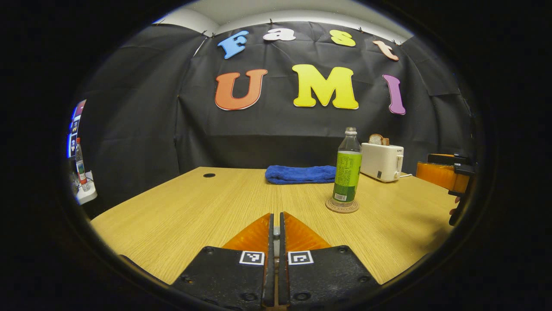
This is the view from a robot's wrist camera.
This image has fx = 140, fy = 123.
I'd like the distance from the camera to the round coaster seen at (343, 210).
26.8 centimeters
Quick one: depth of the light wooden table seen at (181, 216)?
22.5 centimeters
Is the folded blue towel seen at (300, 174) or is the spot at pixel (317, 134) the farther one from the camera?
the spot at pixel (317, 134)
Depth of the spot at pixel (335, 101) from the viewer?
59.2 centimeters
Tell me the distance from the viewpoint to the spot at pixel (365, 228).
18.9 centimeters
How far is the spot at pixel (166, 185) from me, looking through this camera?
37.6 centimeters
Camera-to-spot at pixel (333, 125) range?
61.1 centimeters
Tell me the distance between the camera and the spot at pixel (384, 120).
56.0 centimeters
